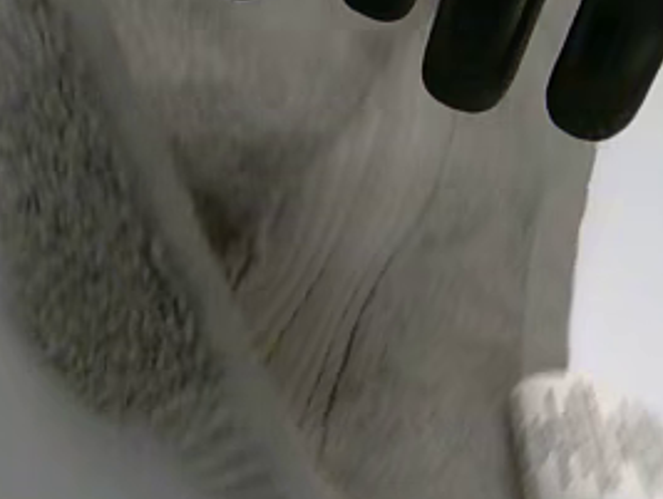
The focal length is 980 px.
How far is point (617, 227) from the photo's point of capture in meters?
0.438

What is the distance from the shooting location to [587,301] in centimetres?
40.0

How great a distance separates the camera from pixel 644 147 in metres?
0.487

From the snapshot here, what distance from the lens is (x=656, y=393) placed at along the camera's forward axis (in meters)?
0.391

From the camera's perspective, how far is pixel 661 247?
0.448 metres

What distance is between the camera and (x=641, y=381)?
1.286ft
